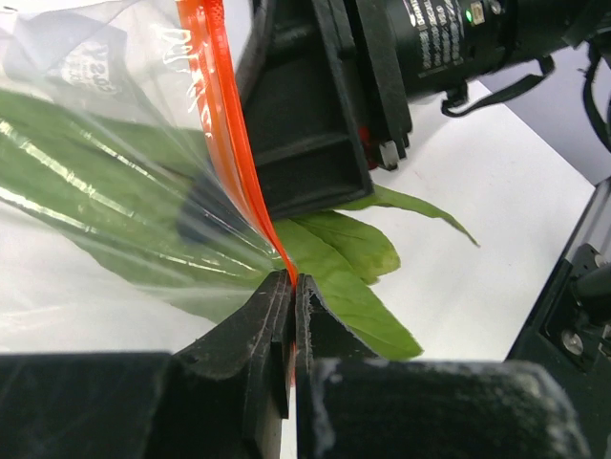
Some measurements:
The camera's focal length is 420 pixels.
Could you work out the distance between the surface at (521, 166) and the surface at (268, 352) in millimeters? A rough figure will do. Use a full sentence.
The direct distance between the surface at (521, 166) and the surface at (268, 352) works out to 652 millimetres.
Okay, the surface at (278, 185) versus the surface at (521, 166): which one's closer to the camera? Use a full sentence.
When the surface at (278, 185) and the surface at (521, 166) are compared by distance to the camera, the closer is the surface at (278, 185).
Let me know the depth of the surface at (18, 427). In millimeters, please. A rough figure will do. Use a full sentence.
By my estimate, the surface at (18, 427) is 31 millimetres from the camera.
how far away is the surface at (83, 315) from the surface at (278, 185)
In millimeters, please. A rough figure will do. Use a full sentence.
Between the surface at (278, 185) and the surface at (83, 315), the distance is 234 millimetres.
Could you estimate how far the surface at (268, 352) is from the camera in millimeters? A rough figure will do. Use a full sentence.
The picture puts the surface at (268, 352) at a depth of 84 millimetres.
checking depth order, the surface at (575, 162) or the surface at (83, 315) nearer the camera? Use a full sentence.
Of the two, the surface at (575, 162) and the surface at (83, 315), the one nearest the camera is the surface at (83, 315).
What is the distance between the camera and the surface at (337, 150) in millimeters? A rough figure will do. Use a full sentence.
The distance between the camera and the surface at (337, 150) comes out to 161 millimetres.
